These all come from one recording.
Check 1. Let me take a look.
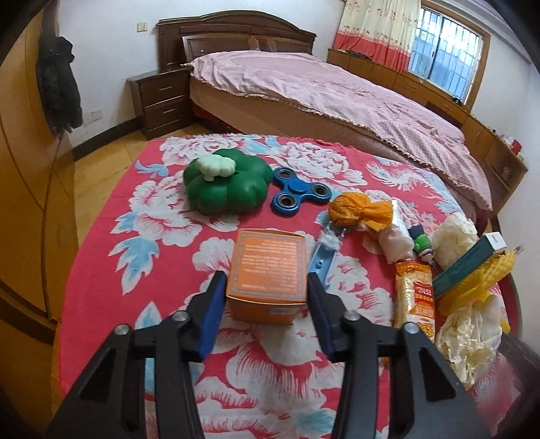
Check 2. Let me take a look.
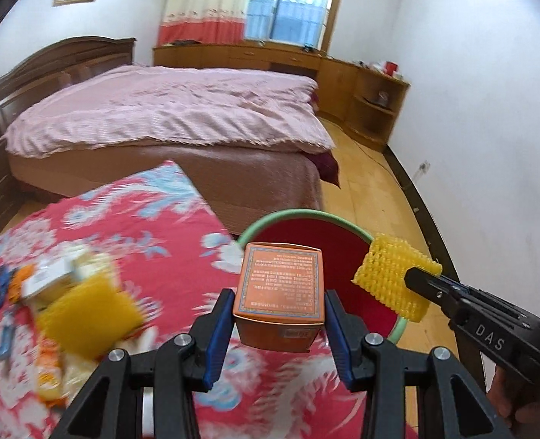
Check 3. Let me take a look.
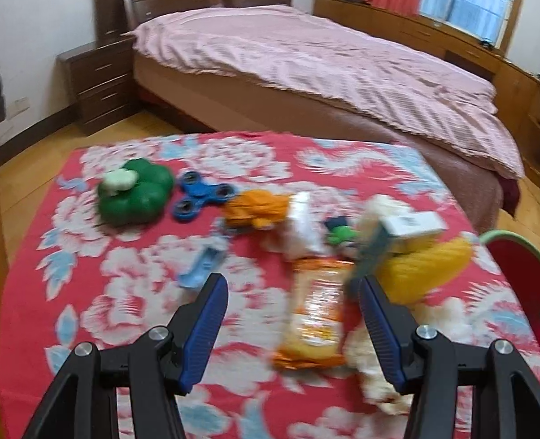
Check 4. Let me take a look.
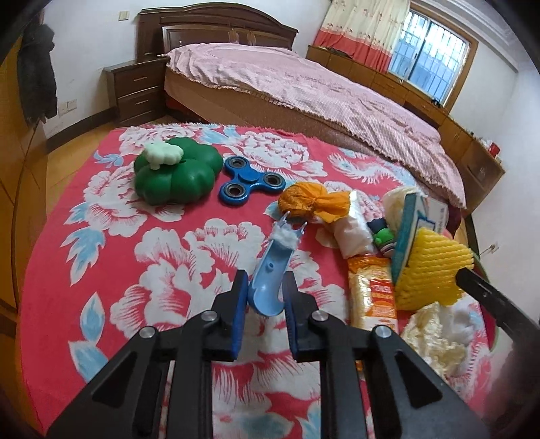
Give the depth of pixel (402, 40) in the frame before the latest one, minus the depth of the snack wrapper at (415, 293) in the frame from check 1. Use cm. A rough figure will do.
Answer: 211 centimetres
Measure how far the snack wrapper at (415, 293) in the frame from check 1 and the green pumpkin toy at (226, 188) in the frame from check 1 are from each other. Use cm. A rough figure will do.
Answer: 19 centimetres
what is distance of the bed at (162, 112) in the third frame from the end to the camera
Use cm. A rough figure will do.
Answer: 74 centimetres
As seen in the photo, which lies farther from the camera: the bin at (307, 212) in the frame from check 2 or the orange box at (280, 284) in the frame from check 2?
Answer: The bin
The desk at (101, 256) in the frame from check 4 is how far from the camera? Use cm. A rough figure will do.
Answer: 13 centimetres
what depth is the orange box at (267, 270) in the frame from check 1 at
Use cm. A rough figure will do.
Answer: 12 centimetres
